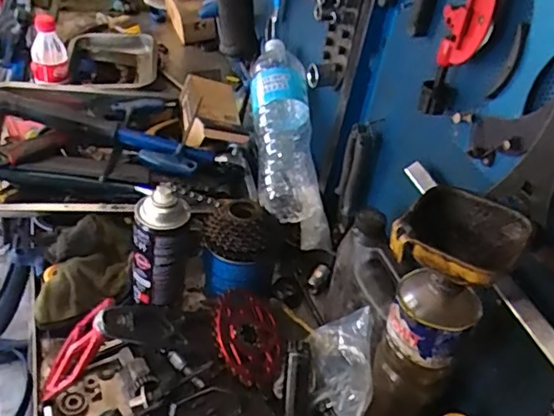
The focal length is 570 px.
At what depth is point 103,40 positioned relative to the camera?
1299 millimetres

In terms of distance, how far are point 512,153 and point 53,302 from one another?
535 millimetres

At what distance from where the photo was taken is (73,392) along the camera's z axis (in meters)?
0.626

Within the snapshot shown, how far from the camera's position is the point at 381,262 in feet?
2.051

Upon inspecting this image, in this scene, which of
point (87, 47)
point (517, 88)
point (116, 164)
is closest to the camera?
point (517, 88)

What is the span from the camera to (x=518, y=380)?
0.531 metres

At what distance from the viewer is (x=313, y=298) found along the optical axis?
80.4 cm

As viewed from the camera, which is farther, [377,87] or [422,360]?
[377,87]

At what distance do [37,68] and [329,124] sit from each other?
521 mm

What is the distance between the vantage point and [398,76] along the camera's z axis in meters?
0.706

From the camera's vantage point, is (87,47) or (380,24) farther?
(87,47)

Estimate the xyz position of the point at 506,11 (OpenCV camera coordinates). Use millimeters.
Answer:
(198, -170, 491)

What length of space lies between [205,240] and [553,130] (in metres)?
0.435

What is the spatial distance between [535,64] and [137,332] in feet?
1.530

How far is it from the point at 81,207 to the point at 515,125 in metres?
0.541

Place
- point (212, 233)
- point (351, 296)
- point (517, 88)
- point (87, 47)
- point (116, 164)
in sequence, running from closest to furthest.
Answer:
point (517, 88) → point (351, 296) → point (212, 233) → point (116, 164) → point (87, 47)

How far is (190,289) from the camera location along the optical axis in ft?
2.582

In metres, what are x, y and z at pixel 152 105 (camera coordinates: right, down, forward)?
(-0.211, -0.173, 0.964)

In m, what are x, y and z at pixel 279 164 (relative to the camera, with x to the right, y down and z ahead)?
(0.004, -0.064, 0.837)

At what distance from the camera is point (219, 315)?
2.201ft

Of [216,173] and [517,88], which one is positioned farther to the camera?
[216,173]

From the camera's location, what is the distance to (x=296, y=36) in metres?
0.987

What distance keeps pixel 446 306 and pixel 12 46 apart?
1.157m
